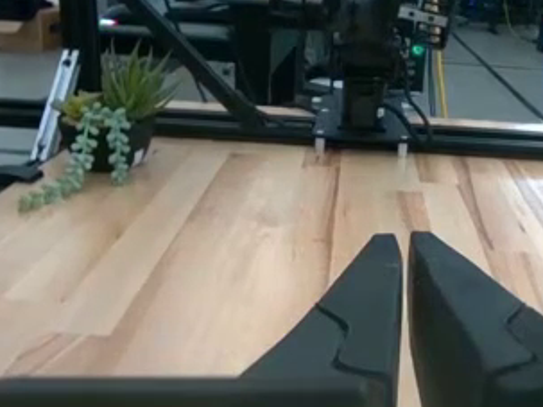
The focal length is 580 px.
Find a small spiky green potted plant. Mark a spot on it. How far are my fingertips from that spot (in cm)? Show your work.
Where the fingertips would meet: at (406, 257), depth ≈ 10.9 cm
Small spiky green potted plant: at (106, 117), depth ≈ 59.9 cm
Ahead = object depth - fingertip depth = 59.9 - 10.9 = 49.0 cm
Right of the fingertips ≈ -26.2 cm
Down from the fingertips ≈ -6.1 cm
Distance = √(ahead² + right² + down²) = √(49.0² + (-26.2)² + (-6.1)²) = 55.9 cm
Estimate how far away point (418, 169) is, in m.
0.71
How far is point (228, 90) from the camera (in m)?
0.75
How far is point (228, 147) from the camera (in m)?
0.74
